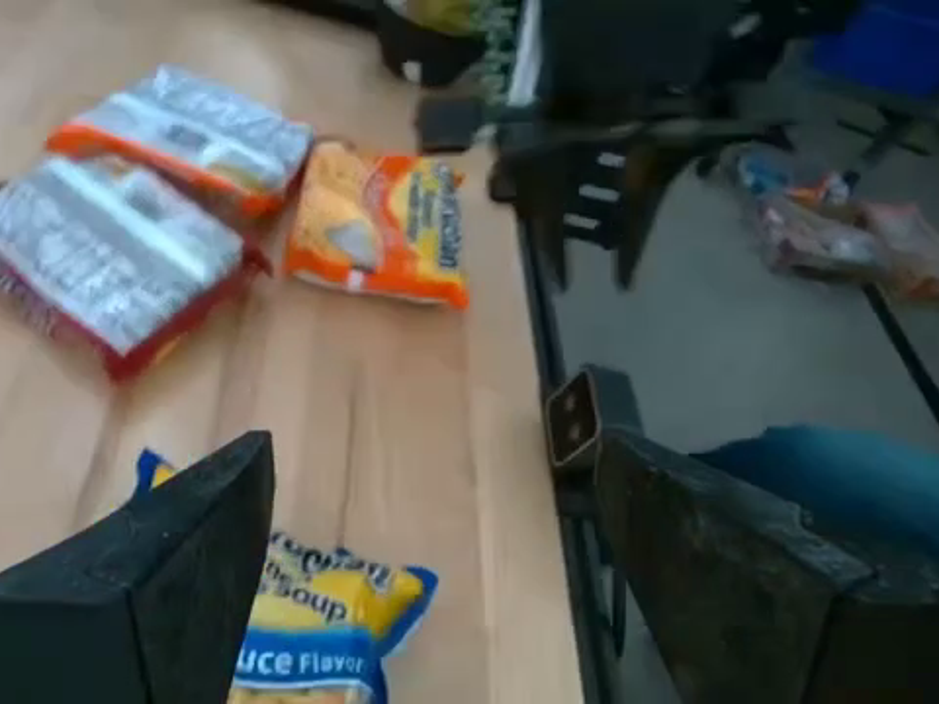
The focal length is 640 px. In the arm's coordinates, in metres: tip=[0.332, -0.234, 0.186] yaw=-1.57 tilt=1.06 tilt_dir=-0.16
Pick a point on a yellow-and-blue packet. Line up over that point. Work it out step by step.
Yellow-and-blue packet: at (319, 624)
Spot straight below the gripper: (299, 665)
Gap right in the image ≈ 0.006 m
Gap up in the image ≈ 0.014 m
Image right, in the arm's axes = (cos(yaw), sin(yaw)) = (cos(-1.57), sin(-1.57)) = (0.001, -1.000)
Image up, in the arm's axes = (-sin(yaw), cos(yaw)) = (1.000, 0.001)
Move = gap right * image right + gap up * image up = 0.006 * (0.001, -1.000) + 0.014 * (1.000, 0.001) = (0.014, -0.006) m
Target = tip + move = (0.332, -0.234) + (0.014, -0.006) = (0.346, -0.240) m
Length of the move = sqrt(0.014^2 + (-0.006)^2) = 0.015 m
Already lined up (within 0.02 m)? 0.015 < 0.02, so yes
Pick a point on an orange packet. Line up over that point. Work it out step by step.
Orange packet: at (376, 225)
Spot straight below the gripper: (299, 665)
Gap right in the image ≈ 0.027 m
Gap up in the image ≈ 0.245 m
Image right, in the arm's axes = (cos(yaw), sin(yaw)) = (cos(-1.57), sin(-1.57)) = (0.001, -1.000)
Image up, in the arm's axes = (-sin(yaw), cos(yaw)) = (1.000, 0.001)
Move = gap right * image right + gap up * image up = 0.027 * (0.001, -1.000) + 0.245 * (1.000, 0.001) = (0.245, -0.027) m
Target = tip + move = (0.332, -0.234) + (0.245, -0.027) = (0.577, -0.261) m
Length of the move = sqrt(0.245^2 + (-0.027)^2) = 0.246 m
Already lined up (within 0.02 m)? 0.246 >= 0.02, so no
